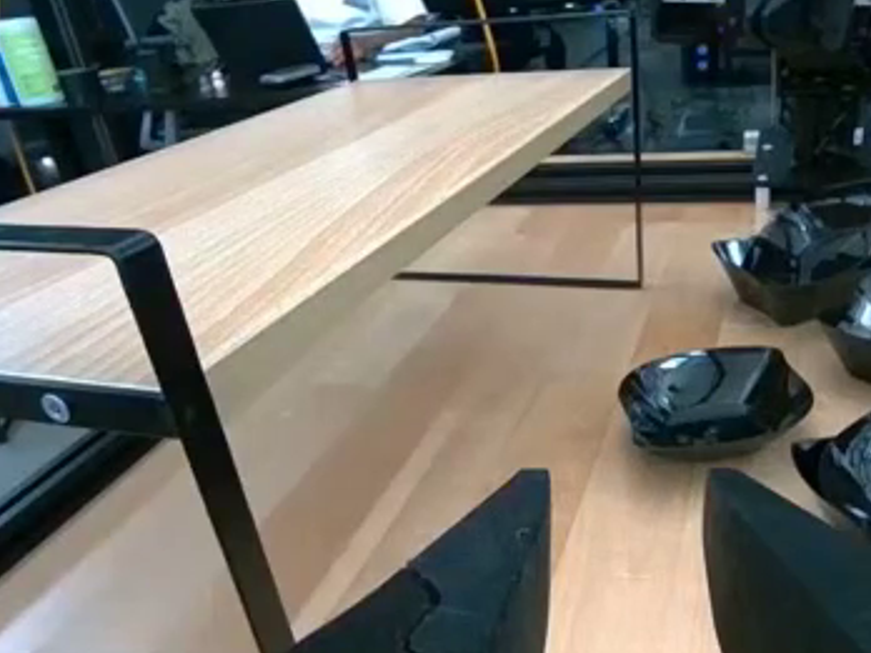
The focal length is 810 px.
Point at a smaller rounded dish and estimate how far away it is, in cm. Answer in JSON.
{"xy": [709, 399], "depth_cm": 38.0}
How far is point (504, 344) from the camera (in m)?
0.508
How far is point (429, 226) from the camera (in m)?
0.272
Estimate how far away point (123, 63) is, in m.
2.332
